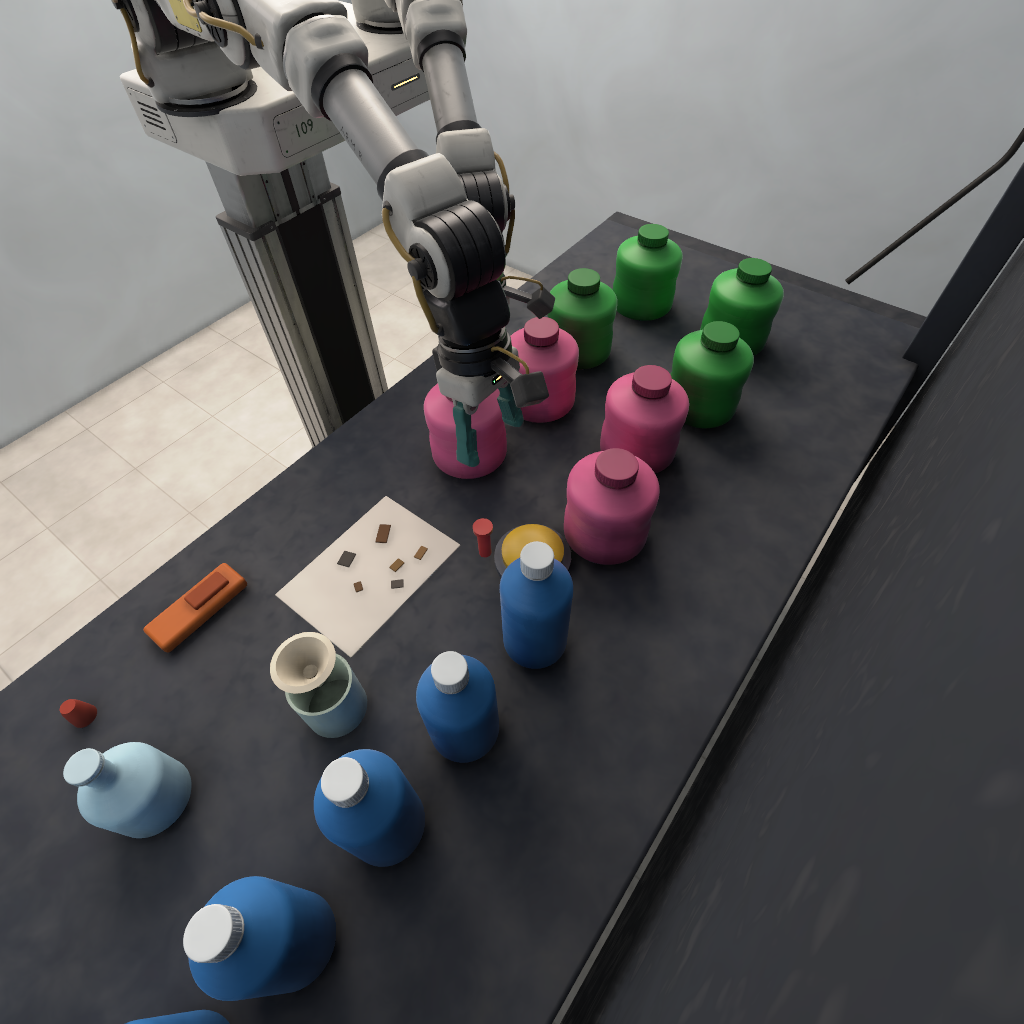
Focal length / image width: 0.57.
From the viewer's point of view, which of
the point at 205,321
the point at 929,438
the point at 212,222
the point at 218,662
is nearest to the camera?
the point at 929,438

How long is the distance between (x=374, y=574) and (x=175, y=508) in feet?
4.574

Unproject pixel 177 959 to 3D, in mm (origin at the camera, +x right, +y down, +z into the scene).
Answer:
(-303, 405, 544)

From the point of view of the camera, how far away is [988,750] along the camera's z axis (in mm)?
168

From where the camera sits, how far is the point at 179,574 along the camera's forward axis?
787mm

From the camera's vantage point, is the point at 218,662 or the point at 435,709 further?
the point at 218,662

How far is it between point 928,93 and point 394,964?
6.513 feet

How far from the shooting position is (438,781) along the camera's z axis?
629mm

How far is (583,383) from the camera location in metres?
0.991

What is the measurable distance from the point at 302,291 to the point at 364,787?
1.080 meters

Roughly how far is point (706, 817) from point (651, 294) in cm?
81.3

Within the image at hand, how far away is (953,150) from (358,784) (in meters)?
1.905

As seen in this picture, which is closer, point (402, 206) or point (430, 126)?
point (402, 206)

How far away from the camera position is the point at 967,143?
144.2 cm

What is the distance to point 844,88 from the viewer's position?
1.518 meters

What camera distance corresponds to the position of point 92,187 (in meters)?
1.882

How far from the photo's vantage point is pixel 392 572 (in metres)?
0.780

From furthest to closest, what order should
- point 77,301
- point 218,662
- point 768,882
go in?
point 77,301
point 218,662
point 768,882

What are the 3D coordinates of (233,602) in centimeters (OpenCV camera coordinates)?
(-35.2, 11.4, 76.0)

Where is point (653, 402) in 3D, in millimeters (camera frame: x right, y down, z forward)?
(186, -144, 792)

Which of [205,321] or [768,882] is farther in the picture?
[205,321]

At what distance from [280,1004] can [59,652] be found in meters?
0.475

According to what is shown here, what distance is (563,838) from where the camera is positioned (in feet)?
1.954
